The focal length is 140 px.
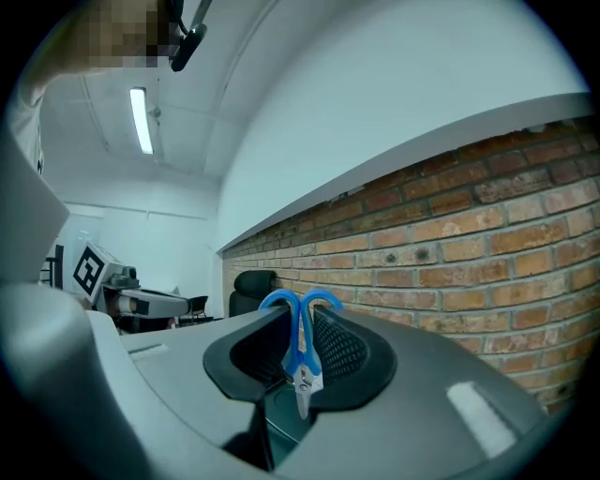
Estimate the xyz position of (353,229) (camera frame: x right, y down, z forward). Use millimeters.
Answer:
(177, -27, 456)

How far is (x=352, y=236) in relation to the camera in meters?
0.458

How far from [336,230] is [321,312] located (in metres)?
0.444

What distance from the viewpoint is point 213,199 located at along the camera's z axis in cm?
276.0

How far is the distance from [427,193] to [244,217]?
1.032m

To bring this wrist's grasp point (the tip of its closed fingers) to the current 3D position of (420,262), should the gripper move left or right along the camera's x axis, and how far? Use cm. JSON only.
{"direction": "right", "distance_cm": 30.7}

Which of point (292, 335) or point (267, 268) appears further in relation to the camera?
point (267, 268)

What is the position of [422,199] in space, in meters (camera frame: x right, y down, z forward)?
(0.314, -0.099, 0.294)

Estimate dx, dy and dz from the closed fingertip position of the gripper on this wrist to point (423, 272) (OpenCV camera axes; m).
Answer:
(0.311, 0.034, 0.175)

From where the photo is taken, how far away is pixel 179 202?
2.311 m

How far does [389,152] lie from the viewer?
0.819 feet

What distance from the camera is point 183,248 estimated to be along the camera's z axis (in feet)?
7.410

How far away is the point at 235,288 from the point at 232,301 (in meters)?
0.128

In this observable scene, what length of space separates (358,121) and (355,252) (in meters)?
0.390

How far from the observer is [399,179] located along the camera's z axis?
0.341 metres

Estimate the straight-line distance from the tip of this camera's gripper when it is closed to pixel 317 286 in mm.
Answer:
487

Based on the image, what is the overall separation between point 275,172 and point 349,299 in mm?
638

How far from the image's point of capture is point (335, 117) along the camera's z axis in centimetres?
36.7

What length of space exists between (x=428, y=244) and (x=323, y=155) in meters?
0.384

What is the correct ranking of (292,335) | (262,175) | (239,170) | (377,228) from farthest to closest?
(239,170) → (262,175) → (377,228) → (292,335)

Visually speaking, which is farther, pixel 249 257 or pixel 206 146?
pixel 206 146

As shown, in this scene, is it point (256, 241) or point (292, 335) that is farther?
point (256, 241)

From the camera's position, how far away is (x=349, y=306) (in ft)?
1.438

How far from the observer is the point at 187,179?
2442mm

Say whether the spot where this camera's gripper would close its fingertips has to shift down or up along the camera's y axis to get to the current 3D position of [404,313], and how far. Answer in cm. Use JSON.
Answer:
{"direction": "down", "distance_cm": 15.1}

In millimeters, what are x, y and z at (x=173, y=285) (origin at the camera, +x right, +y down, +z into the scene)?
(-2359, 896, 2028)

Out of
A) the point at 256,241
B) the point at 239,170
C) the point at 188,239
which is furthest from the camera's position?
the point at 188,239
